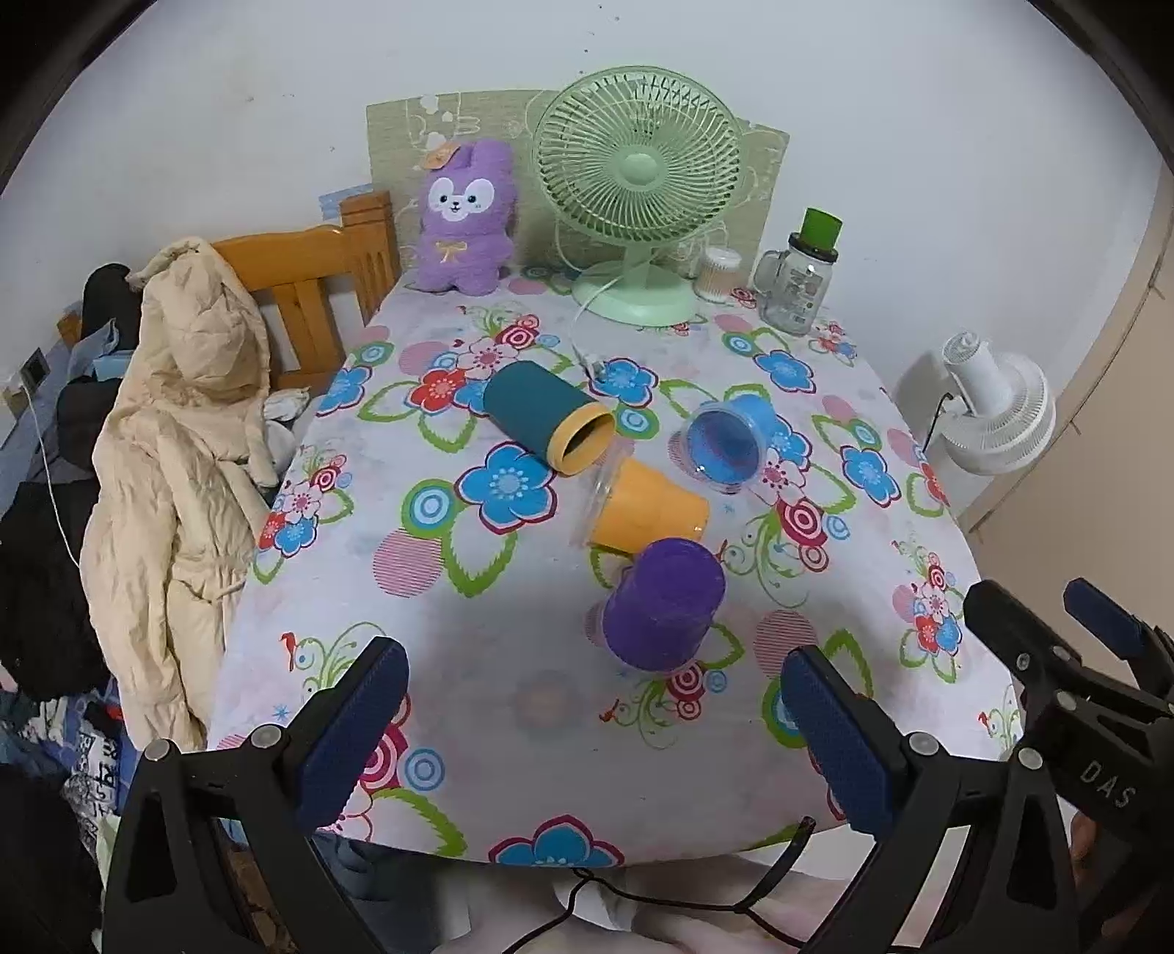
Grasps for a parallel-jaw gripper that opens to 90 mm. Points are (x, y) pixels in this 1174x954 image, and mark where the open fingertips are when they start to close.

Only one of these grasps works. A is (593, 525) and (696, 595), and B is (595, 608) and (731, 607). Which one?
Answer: B

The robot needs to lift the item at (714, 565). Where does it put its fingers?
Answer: [[607, 575], [721, 638]]

